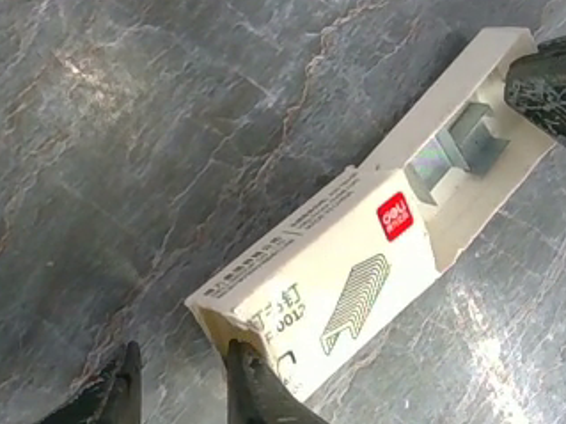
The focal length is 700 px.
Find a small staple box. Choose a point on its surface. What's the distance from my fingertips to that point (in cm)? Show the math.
Where the fingertips would meet: at (180, 365), depth: about 14.9 cm
Small staple box: at (334, 272), depth: about 14.3 cm
Ahead = object depth - fingertip depth = 14.3 - 14.9 = -0.6 cm
Right of the fingertips: about 3.2 cm
Down from the fingertips: about -2.0 cm
Total distance = sqrt(ahead^2 + right^2 + down^2) = sqrt((-0.6)^2 + 3.2^2 + (-2.0)^2) = 3.8 cm
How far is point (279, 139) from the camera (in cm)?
15.4
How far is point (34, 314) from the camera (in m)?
0.143
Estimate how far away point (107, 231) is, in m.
0.144
